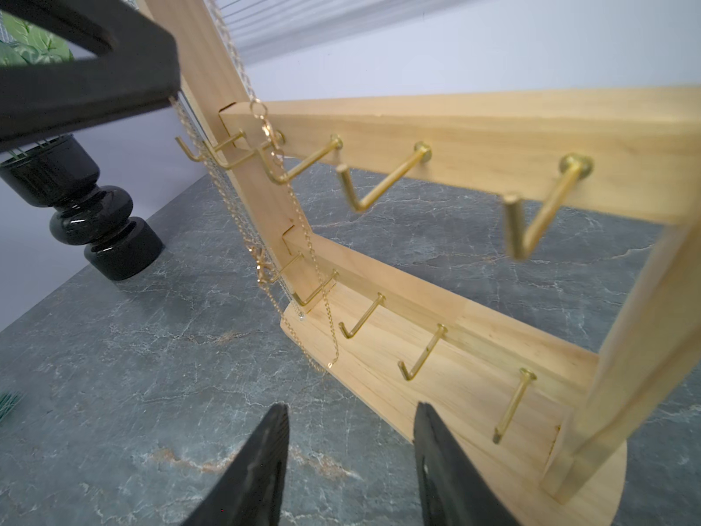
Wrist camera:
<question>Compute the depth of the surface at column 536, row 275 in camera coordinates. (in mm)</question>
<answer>Approximately 254 millimetres.</answer>
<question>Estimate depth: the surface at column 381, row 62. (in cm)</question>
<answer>Approximately 44.0 centimetres.</answer>
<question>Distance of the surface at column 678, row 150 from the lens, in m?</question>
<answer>Approximately 0.051 metres.</answer>
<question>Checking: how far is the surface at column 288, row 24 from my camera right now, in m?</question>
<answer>Approximately 0.467 metres.</answer>
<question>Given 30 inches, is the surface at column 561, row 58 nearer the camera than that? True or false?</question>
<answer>True.</answer>
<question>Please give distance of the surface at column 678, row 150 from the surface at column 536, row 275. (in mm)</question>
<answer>Approximately 228 millimetres.</answer>
